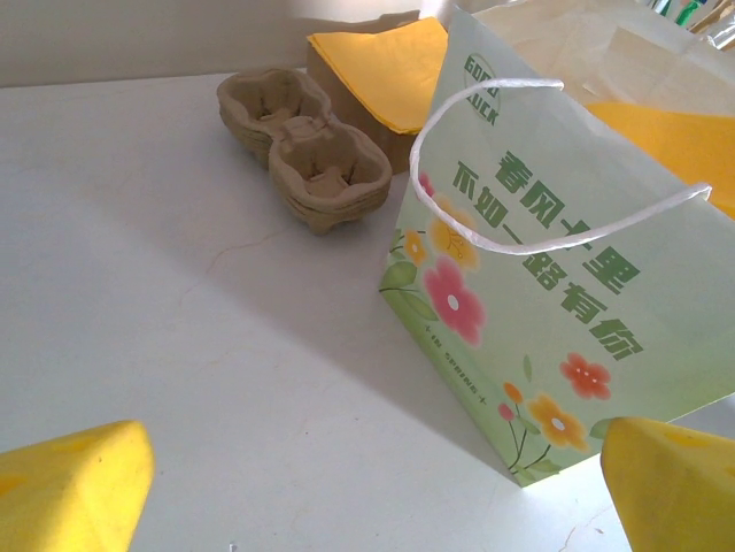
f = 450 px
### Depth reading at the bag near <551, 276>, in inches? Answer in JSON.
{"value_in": 9.3}

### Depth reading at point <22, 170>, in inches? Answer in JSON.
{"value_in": 17.6}

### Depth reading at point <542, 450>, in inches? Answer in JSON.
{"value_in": 12.1}

